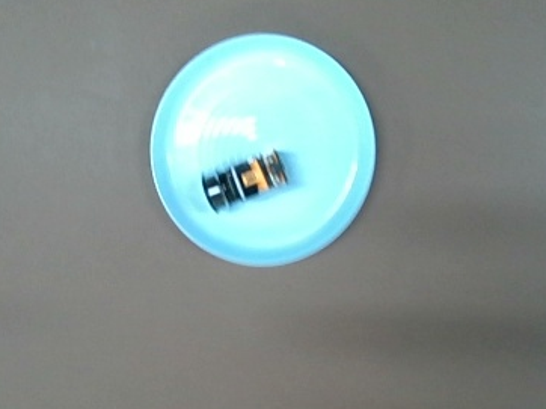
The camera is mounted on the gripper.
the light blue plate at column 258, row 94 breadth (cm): 18.4
